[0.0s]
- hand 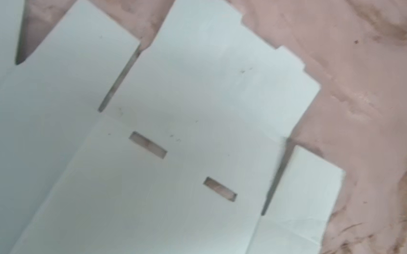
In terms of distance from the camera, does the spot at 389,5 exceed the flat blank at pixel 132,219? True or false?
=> true
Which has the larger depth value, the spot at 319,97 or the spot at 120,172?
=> the spot at 319,97
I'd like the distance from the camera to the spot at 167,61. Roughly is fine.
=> approximately 19 cm
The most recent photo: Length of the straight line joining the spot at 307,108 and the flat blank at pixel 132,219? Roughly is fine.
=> approximately 13 cm
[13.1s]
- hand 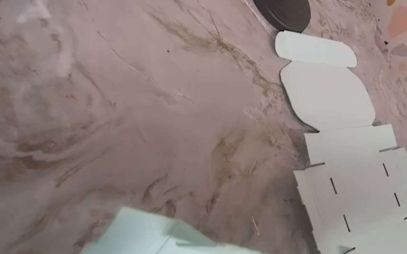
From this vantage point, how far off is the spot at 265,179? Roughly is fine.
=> approximately 34 cm
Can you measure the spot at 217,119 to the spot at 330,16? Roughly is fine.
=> approximately 35 cm
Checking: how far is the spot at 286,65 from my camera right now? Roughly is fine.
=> approximately 43 cm
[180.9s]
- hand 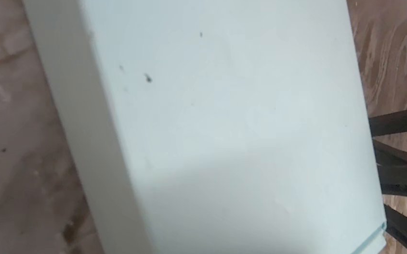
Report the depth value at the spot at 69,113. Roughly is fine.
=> approximately 10 cm
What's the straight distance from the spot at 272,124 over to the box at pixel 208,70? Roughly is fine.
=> approximately 3 cm
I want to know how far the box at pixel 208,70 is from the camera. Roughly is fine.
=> approximately 9 cm
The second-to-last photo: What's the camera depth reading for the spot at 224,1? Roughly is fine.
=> approximately 41 cm
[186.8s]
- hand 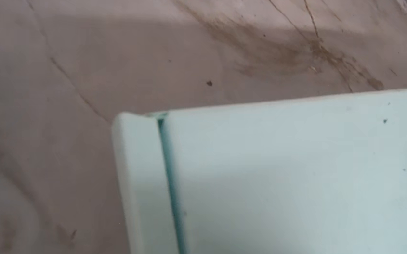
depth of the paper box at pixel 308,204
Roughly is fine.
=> approximately 9 cm
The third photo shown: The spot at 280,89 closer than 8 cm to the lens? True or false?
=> false
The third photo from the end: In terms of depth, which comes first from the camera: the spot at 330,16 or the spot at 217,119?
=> the spot at 217,119
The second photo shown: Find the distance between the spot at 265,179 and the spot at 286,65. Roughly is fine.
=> approximately 17 cm
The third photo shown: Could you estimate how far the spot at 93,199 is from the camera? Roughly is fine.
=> approximately 10 cm
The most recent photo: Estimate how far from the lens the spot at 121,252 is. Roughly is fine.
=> approximately 13 cm
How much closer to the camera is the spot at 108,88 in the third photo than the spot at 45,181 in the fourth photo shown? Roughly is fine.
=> 5 cm
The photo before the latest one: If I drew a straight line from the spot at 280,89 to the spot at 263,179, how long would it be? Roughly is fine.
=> approximately 3 cm
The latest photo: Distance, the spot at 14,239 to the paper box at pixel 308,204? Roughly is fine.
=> approximately 10 cm
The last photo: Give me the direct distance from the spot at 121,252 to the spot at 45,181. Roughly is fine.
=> approximately 4 cm
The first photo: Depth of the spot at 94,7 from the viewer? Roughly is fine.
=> approximately 19 cm
